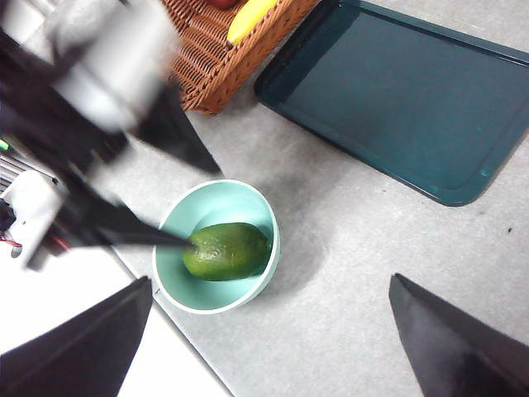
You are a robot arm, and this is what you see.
> Please find the distance between the bowl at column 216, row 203 and the gripper's fingertips. Tell me briefly.
Around 10.1 in to the bowl.
> To get my fingers lined up with the dark tray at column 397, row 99, which way and how far do I move sideways? Tell me briefly.
Approximately 5.0 in right.
> How far does the hand have to reach forward to get level with the dark tray? Tell me briefly.
Looks like 11.0 in.
